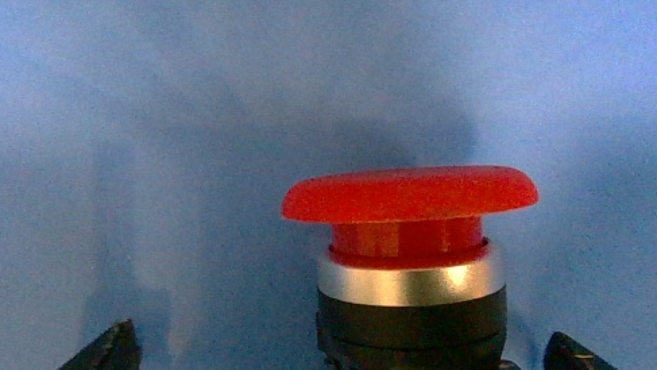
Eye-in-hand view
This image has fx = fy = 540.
Prompt: Tell me the horizontal and vertical moves to align the end effector with the button at column 412, row 288. (Unit: mm) Just the number. Positive means right and down.
Response: (9, -23)

